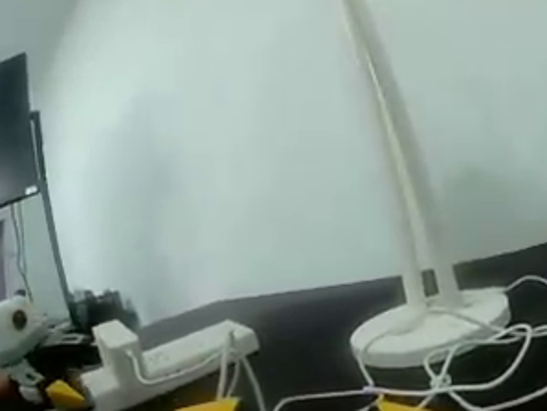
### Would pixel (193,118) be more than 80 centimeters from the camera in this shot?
Yes

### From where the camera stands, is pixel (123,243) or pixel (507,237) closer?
pixel (507,237)

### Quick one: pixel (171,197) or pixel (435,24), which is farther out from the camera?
pixel (171,197)

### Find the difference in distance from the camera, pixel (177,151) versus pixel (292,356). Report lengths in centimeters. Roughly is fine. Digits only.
79

